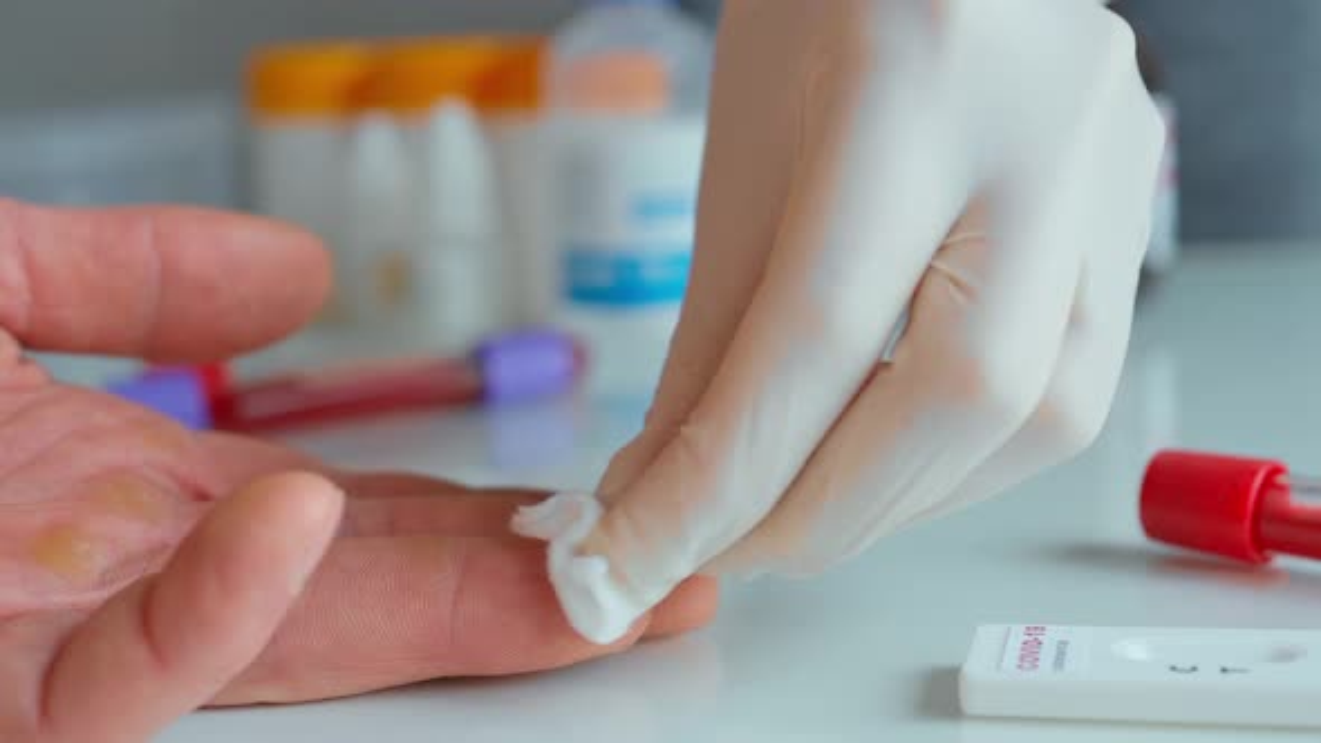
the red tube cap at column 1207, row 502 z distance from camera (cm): 45.9
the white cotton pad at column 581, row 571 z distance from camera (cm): 41.7
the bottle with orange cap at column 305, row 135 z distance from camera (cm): 72.9
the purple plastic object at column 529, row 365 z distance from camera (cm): 62.9
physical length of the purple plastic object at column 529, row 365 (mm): 22
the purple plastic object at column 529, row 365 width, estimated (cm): 1.5
